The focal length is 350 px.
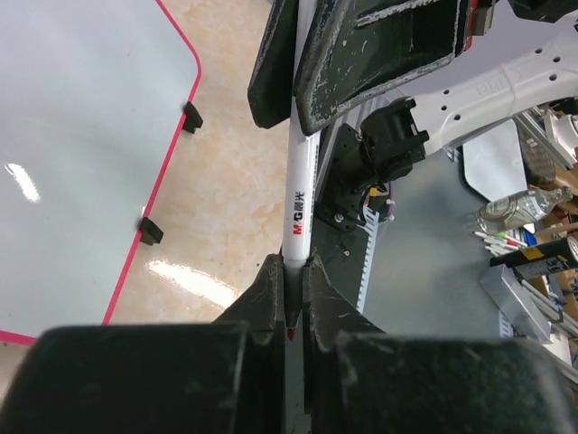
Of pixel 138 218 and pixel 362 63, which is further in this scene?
pixel 138 218

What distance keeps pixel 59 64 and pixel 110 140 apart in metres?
0.067

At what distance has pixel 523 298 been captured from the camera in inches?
26.20

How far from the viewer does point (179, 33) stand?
0.405 metres

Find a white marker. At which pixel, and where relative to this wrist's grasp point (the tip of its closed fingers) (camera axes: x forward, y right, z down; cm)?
(300,200), offset (-2.9, 0.1, -2.5)

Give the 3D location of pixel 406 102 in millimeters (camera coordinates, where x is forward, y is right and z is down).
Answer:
(437, 141, -143)

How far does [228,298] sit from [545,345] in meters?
0.735

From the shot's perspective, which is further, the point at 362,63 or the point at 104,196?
the point at 104,196

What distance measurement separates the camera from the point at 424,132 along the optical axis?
0.422 meters

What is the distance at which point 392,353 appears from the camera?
33 mm

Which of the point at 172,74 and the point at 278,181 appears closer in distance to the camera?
the point at 172,74

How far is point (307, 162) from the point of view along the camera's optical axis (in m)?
0.116

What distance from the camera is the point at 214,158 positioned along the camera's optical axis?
442 millimetres

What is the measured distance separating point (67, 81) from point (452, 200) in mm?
693

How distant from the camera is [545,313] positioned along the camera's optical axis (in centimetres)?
73.9

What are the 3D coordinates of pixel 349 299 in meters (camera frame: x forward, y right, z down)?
(0.480, 0.075, 0.112)

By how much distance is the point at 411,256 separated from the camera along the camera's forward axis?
0.594 m

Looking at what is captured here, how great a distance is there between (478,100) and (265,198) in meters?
0.281
